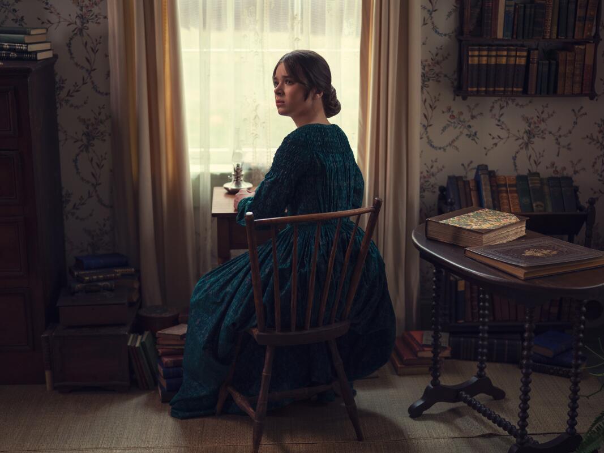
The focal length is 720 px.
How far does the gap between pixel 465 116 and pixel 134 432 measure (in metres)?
2.06

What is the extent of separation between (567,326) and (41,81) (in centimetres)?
259

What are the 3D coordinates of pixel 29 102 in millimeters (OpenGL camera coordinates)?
(-1039, 471, -2742)

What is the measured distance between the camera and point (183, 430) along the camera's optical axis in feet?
8.76

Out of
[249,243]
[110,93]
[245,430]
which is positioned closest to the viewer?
[249,243]

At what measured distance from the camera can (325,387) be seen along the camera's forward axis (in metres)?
2.64

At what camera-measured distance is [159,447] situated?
256 centimetres

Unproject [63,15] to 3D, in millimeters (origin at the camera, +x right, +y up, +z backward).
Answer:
(-1052, 931, -3180)

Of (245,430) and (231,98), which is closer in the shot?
(245,430)

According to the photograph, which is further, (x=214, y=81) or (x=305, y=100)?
(x=214, y=81)

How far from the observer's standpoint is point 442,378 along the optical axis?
3.12 m

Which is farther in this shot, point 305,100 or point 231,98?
point 231,98

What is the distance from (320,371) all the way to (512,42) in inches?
69.9

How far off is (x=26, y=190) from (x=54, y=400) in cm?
84

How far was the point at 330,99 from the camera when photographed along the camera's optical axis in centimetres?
265

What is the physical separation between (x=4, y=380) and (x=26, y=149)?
0.98 metres

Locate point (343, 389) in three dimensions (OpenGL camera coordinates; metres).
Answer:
(0.15, -0.58, -2.57)

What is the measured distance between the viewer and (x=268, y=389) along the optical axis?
2.45 m

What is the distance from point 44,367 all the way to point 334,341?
4.08ft

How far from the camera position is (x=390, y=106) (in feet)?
10.7

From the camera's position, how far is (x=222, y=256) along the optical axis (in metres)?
2.94

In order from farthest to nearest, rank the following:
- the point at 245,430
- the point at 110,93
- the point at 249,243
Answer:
the point at 110,93, the point at 245,430, the point at 249,243

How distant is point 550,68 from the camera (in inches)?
128
